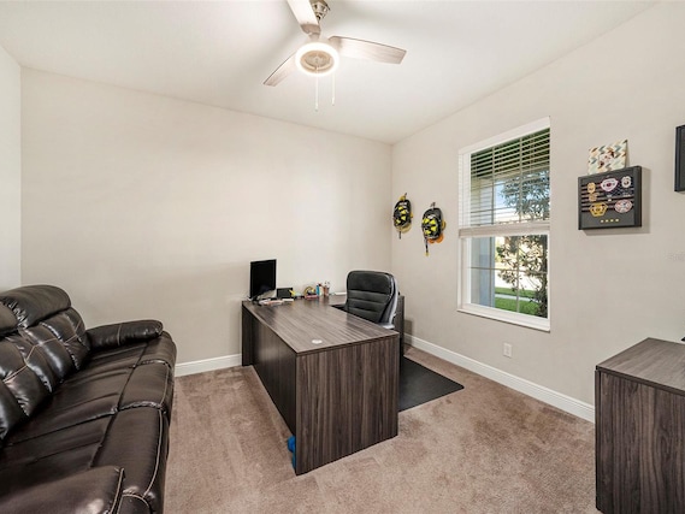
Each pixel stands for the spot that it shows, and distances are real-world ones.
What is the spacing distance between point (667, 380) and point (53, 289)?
3.65 m

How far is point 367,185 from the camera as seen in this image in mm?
4070

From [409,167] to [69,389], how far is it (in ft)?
12.9

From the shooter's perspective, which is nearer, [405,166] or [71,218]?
[71,218]

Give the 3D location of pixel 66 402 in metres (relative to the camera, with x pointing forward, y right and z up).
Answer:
(1.45, -1.45, -0.77)

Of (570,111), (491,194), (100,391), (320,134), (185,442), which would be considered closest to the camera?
(100,391)

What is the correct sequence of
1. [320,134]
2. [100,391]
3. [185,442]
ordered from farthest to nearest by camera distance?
1. [320,134]
2. [185,442]
3. [100,391]

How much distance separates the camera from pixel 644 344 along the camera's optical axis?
1.85 metres

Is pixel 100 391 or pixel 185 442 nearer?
pixel 100 391

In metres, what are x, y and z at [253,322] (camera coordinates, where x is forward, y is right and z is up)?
(2.99, -0.94, -0.68)

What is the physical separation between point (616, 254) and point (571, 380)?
102 centimetres

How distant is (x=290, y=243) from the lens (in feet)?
11.5

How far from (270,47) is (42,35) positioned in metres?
1.59

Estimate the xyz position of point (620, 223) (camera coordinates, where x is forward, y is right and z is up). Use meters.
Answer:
(2.07, 1.86, 0.23)

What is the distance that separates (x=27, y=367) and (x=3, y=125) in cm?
188

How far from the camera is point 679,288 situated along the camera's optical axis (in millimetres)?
1916

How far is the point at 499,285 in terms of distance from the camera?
10.1 ft

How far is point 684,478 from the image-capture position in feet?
4.21

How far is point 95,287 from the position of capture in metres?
2.54

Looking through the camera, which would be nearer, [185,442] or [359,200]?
[185,442]

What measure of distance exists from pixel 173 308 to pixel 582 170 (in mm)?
3744

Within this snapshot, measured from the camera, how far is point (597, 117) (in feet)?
7.32

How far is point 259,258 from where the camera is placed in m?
3.30
